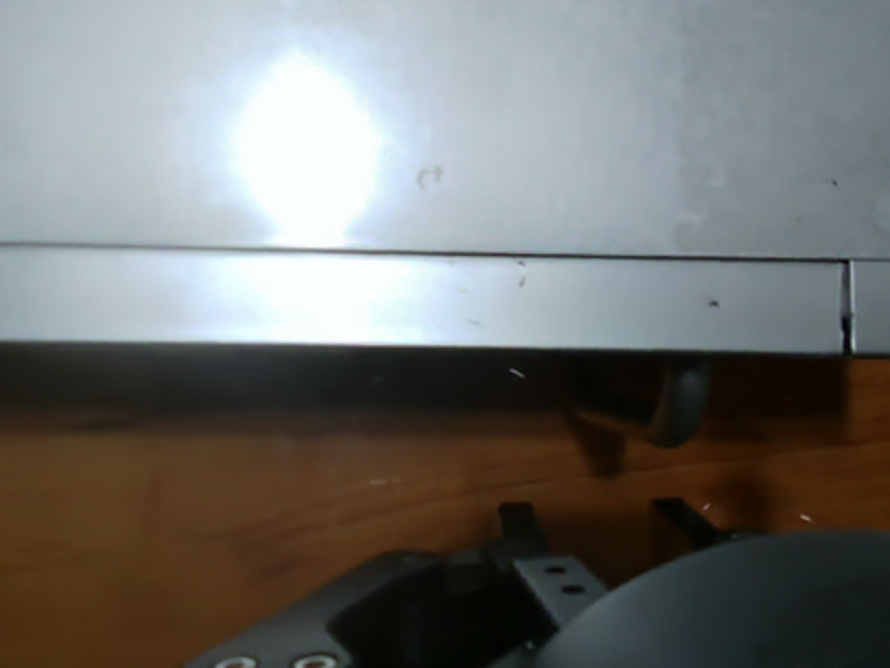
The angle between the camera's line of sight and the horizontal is 87 degrees.
